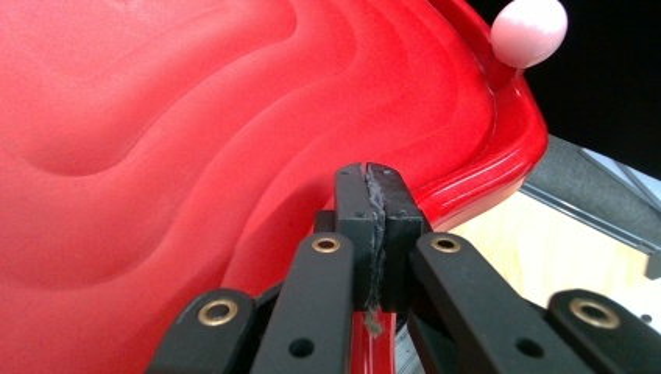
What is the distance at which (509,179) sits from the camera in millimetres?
158

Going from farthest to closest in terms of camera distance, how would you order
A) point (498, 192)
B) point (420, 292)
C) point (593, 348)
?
point (498, 192) > point (420, 292) > point (593, 348)

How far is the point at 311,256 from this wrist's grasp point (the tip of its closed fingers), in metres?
0.04

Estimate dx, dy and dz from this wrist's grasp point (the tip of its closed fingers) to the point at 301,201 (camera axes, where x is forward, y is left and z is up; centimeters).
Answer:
(4.6, 2.3, -0.5)

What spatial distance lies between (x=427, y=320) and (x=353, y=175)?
5.6 centimetres

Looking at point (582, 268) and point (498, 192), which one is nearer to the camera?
point (498, 192)

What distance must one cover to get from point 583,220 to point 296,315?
596 mm

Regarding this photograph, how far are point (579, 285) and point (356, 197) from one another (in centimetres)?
49.3

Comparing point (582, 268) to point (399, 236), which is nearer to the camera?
point (399, 236)

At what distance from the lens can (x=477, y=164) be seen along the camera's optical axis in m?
0.16

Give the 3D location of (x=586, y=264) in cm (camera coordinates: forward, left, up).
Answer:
(46.6, -35.6, -10.7)

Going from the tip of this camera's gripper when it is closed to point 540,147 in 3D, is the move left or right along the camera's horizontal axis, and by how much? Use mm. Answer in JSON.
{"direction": "right", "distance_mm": 96}

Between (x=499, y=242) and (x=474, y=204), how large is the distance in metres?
0.37

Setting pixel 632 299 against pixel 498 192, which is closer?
pixel 498 192

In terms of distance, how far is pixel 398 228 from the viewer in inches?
3.29

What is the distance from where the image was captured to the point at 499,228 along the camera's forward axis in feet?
1.61

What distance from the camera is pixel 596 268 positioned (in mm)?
462

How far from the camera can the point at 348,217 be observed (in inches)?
3.30

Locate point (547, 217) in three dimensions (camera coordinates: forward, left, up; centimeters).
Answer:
(50.6, -32.7, -4.5)

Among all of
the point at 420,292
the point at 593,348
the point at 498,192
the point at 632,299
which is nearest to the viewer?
the point at 593,348

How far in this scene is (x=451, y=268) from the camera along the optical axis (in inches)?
2.64

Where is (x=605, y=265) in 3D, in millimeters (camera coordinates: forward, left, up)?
(466, -382, -109)

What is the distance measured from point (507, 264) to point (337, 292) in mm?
470

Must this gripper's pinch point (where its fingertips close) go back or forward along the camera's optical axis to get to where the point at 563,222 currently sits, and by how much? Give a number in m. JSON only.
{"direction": "forward", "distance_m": 0.392}

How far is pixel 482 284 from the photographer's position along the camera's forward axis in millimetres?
62

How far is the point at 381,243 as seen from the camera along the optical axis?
8.6 centimetres

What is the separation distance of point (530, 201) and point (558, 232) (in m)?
0.06
